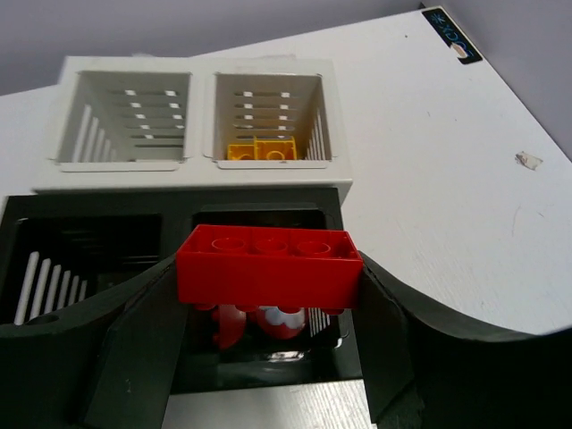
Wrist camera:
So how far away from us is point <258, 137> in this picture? Roughly 30.9 centimeters from the viewpoint.
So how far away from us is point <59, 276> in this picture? Roughly 22.2 centimeters from the viewpoint.
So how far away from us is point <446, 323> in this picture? Roughly 7.5 centimeters from the viewpoint.
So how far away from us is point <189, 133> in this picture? Roughly 21.9 centimeters from the viewpoint.
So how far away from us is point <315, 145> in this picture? Roughly 27.4 centimeters from the viewpoint.
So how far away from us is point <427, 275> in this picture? Roughly 33.2 centimeters from the viewpoint.
